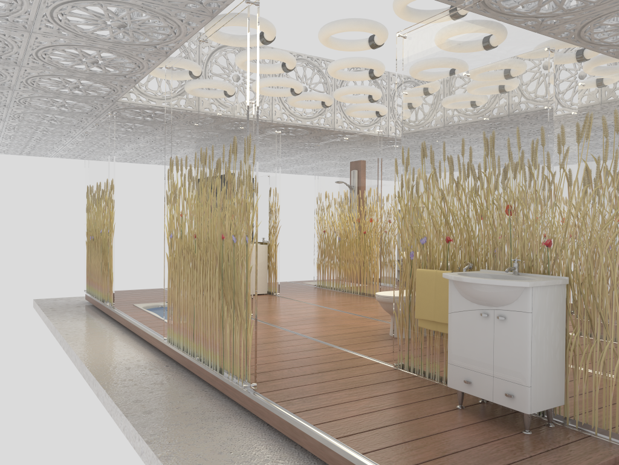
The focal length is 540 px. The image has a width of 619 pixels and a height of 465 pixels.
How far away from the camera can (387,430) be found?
2910 mm

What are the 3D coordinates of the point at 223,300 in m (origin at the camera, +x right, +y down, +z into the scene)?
(-0.62, 0.48, 3.86)

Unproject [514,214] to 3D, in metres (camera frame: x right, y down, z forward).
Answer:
(1.24, -0.11, 3.25)

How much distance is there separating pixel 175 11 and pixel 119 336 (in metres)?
3.62

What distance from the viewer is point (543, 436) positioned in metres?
2.84

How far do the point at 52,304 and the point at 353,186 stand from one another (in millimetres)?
5141

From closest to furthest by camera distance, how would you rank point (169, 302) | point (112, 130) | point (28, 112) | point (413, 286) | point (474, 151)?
point (474, 151) → point (413, 286) → point (169, 302) → point (112, 130) → point (28, 112)

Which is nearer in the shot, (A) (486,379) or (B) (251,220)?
(A) (486,379)

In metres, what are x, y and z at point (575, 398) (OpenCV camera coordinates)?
(1.45, 0.90, 2.92)

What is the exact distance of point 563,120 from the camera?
298 cm

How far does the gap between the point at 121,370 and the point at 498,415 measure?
3128mm

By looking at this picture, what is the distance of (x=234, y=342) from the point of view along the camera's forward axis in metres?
3.69

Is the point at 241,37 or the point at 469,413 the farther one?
the point at 241,37

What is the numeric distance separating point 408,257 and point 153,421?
212cm

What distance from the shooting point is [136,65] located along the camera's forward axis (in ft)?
18.7

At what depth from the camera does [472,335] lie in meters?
3.13

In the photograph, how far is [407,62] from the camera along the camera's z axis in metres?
4.05

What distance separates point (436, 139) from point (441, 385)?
1725mm

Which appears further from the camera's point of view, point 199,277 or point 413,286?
point 199,277

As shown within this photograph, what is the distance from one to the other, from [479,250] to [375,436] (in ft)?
4.51

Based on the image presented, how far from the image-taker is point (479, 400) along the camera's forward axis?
340cm

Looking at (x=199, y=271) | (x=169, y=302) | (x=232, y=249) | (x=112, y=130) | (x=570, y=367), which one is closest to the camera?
(x=570, y=367)

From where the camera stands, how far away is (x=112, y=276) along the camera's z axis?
7185 mm
